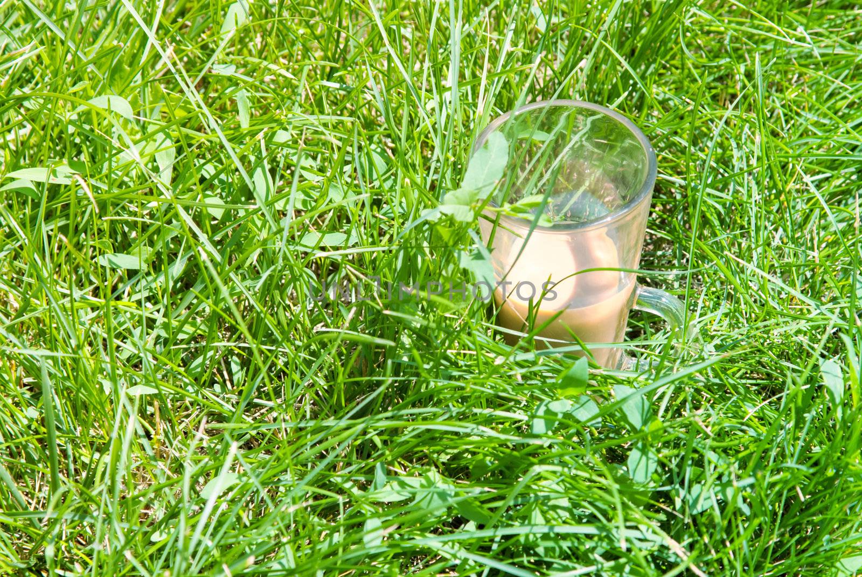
The estimated depth of the mug handle from the camera is 0.570 m.
From where the picture was taken, the broad green leaf near column 487, row 166 is about 0.480 m away.
The segment joining the mug handle near column 666, row 313 and the broad green leaf near column 487, row 166 has a length of 0.141 m.
The mug rim is at a depth of 0.506 m.
The mug rim near column 589, row 222 lies at a distance from the spot at column 661, row 57 of about 0.201 m.
